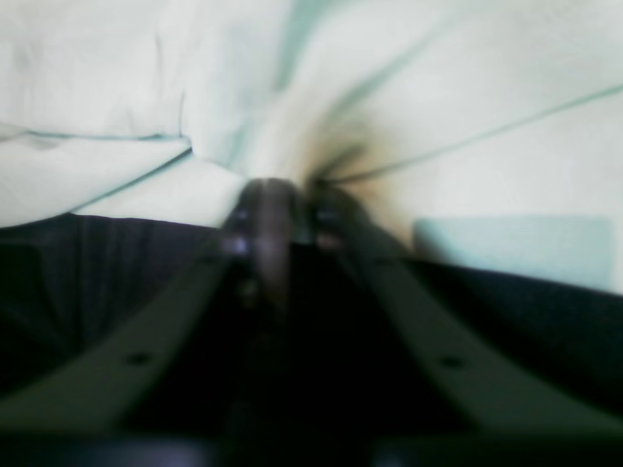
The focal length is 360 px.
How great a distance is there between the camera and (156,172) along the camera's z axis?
0.135 metres

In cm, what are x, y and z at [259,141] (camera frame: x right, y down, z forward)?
(-1.7, -3.0, 11.6)

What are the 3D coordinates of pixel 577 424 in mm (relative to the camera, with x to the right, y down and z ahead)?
(35, 25, 49)

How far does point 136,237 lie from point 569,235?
14.8cm

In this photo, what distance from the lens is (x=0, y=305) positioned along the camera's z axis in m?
0.220

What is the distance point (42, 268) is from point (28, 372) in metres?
0.084

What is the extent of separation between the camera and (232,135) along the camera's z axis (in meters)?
0.118

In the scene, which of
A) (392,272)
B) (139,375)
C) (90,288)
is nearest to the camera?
(139,375)

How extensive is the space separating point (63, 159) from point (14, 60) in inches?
2.13

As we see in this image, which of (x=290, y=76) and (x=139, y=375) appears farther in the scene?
(x=290, y=76)

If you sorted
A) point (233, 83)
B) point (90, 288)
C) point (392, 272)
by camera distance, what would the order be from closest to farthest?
point (392, 272), point (233, 83), point (90, 288)

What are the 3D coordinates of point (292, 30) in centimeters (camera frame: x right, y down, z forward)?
(-0.6, -5.9, 10.3)

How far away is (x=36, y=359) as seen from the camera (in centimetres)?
21.4

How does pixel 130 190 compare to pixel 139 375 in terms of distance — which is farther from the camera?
pixel 130 190

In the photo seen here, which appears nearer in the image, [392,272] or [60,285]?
[392,272]

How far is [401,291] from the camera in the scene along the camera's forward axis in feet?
0.246

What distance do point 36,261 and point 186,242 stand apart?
12.2cm

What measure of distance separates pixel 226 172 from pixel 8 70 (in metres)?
0.125

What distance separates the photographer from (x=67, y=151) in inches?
5.76

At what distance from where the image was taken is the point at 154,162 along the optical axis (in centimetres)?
13.3

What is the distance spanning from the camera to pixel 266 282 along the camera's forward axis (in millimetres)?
96

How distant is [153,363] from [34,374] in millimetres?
234

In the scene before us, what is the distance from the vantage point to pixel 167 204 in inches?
5.36
